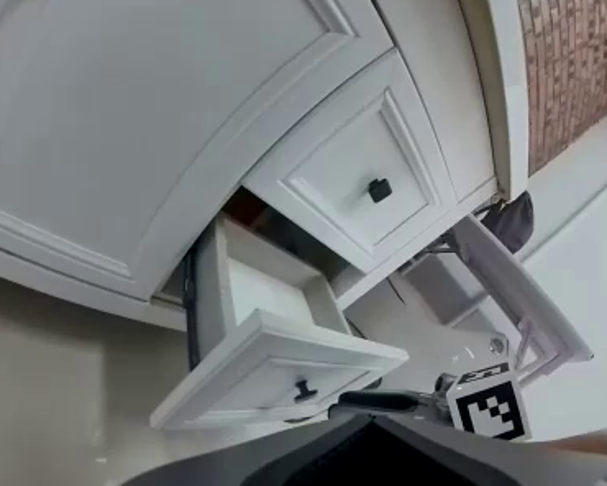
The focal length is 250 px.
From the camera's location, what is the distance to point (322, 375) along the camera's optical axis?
274 mm

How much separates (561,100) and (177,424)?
1.845m

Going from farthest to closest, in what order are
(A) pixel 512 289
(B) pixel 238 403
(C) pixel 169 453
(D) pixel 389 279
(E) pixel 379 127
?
(D) pixel 389 279 → (A) pixel 512 289 → (C) pixel 169 453 → (E) pixel 379 127 → (B) pixel 238 403

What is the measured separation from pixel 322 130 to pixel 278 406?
362mm

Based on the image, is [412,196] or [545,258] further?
[545,258]

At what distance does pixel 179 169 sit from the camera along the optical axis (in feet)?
0.882

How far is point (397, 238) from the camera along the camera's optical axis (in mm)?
432

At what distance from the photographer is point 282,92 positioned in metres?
0.248

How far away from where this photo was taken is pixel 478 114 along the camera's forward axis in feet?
0.987

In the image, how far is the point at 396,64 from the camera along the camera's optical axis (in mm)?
246

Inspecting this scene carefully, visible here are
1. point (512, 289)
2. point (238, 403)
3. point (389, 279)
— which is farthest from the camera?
point (389, 279)

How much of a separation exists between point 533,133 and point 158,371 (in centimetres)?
177.8

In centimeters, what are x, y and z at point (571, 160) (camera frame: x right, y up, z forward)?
(158.4, 63.0, 97.8)

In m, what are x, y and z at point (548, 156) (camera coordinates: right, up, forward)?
(1.430, 0.625, 1.051)

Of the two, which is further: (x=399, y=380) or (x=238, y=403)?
(x=399, y=380)

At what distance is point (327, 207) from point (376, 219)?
0.093 meters

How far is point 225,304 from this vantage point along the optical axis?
0.874ft

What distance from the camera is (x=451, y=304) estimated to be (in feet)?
3.640

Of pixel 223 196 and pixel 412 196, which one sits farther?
pixel 412 196

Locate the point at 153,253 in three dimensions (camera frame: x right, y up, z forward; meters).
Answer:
(-0.196, -0.008, 0.318)

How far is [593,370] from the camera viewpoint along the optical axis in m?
0.515

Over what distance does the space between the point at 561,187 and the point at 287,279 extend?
1.625 meters

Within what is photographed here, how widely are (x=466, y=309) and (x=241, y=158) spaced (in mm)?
1251
